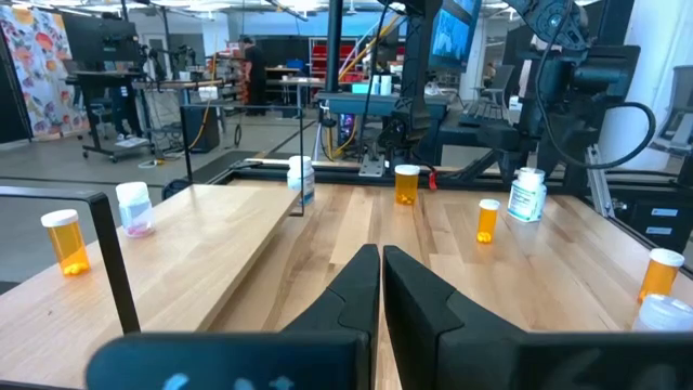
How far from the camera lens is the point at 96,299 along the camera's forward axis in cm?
31.9

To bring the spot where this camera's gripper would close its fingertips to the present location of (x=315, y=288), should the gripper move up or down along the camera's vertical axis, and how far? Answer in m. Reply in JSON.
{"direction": "down", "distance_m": 0.087}

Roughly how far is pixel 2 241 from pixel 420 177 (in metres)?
2.379

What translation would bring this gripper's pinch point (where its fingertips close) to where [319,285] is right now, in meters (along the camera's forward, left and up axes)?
(0.306, 0.045, -0.084)

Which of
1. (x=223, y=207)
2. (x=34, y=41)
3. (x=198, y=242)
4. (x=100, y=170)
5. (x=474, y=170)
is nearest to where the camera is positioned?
(x=198, y=242)

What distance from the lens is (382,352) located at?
30.3 centimetres

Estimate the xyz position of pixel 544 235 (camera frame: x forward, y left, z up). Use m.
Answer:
(0.539, -0.301, -0.058)

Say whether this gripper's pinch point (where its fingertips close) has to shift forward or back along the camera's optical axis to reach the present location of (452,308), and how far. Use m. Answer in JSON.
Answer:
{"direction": "back", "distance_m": 0.044}

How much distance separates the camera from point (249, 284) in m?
0.419

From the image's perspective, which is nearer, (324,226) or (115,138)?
(324,226)

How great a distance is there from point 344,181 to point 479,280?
0.379 m

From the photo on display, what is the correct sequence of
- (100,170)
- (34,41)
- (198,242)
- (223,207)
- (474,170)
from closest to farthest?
1. (198,242)
2. (223,207)
3. (474,170)
4. (100,170)
5. (34,41)

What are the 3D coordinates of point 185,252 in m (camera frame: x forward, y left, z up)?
(0.392, 0.184, -0.062)

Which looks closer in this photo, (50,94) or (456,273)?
(456,273)

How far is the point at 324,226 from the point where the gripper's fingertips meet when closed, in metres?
0.448

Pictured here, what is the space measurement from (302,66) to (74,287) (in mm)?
3961

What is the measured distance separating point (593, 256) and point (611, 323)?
0.488 ft

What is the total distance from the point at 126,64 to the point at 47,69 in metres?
0.966

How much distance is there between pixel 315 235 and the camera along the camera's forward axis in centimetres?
52.7

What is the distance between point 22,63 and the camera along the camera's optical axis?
3.518 meters

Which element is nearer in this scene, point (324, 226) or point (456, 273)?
point (456, 273)

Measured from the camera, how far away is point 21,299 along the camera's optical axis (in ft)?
1.045

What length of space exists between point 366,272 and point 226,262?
0.324m

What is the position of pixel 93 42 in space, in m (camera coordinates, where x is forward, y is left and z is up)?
(3.264, 2.408, 1.461)

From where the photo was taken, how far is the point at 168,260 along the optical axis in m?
0.379

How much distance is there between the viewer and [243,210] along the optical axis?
1.596 feet

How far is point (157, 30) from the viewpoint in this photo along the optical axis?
3757mm
